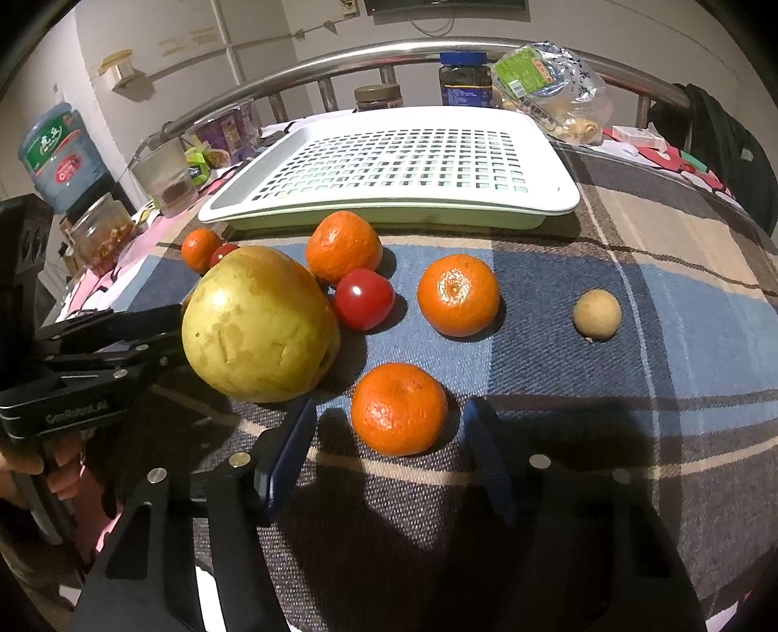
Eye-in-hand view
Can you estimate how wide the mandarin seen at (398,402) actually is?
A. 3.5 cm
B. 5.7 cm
A.
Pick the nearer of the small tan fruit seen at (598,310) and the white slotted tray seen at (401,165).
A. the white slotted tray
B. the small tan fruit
B.
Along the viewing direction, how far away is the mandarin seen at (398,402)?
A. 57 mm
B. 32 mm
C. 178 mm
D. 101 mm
D.
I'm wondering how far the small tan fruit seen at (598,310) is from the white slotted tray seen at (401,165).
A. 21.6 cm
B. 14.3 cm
A.
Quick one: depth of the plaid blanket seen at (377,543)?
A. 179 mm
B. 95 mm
B.
